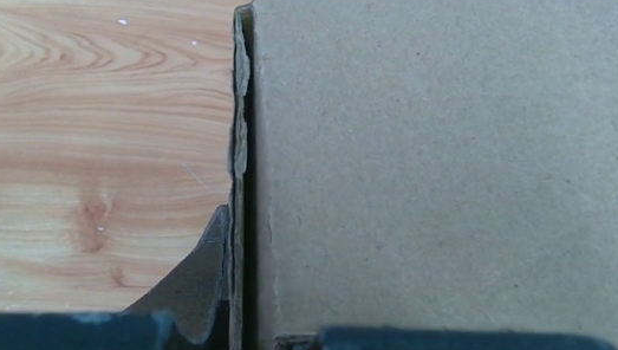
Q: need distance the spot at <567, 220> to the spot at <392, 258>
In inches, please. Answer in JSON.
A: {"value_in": 1.2}
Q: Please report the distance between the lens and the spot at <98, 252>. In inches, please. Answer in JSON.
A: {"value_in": 9.3}
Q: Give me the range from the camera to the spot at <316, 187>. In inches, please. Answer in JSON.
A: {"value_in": 3.4}
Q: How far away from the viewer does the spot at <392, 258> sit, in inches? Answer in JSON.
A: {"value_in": 3.2}
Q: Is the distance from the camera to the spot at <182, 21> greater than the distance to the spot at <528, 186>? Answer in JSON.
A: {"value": true}
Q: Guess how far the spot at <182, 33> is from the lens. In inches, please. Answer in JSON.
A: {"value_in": 11.4}
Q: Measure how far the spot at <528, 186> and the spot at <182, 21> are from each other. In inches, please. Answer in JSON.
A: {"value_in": 9.9}
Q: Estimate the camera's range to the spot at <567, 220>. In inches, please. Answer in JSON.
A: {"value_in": 3.4}
